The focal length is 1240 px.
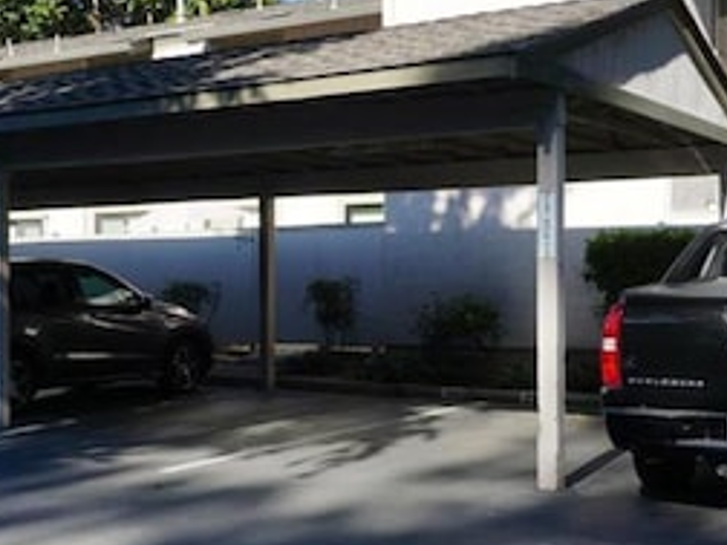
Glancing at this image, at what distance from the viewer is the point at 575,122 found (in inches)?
418

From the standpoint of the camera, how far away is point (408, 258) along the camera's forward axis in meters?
19.8

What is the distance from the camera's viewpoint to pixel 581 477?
31.2ft

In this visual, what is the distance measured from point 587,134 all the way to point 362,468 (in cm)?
392

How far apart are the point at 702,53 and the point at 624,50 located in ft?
5.70

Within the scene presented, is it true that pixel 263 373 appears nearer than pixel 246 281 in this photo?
Yes

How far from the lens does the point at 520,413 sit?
13.5m

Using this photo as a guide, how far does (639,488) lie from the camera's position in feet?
29.5

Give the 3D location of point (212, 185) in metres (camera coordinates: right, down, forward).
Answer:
(-1.97, -1.12, 16.00)

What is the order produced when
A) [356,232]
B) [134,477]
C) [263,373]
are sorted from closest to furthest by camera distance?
[134,477], [263,373], [356,232]

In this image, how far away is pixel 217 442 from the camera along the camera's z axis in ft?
37.4

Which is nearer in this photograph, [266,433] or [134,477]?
[134,477]

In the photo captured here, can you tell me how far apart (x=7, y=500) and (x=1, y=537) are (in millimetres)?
1182

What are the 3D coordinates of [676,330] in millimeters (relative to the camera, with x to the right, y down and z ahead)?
(1918, 358, 7692)

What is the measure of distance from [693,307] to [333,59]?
388cm

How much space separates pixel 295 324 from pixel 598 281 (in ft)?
20.2

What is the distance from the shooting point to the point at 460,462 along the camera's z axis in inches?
403

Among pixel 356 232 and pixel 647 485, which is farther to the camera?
pixel 356 232

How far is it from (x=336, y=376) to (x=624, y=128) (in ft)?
22.1

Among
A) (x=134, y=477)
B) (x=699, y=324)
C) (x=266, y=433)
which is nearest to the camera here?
(x=699, y=324)

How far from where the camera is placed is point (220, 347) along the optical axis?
21439 mm

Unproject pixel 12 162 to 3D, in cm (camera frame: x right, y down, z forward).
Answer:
(-348, -109, 1212)

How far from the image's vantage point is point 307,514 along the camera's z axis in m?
8.18
